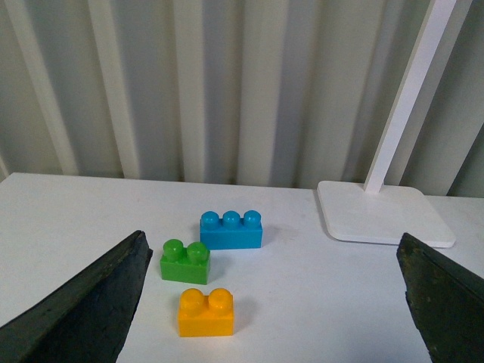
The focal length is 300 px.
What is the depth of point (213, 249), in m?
0.482
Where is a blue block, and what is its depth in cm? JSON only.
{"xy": [231, 232], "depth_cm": 46.2}
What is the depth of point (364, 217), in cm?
55.5
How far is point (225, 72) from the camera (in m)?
0.592
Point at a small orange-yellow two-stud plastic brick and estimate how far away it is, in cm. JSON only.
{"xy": [204, 315], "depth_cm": 34.0}
